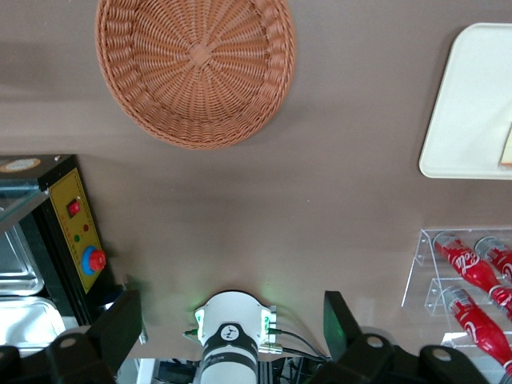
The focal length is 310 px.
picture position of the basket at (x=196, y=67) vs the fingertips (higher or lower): higher
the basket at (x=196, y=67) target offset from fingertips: 3.4 inches to the left, 8.0 inches up, 15.0 inches forward
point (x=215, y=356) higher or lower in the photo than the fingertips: lower
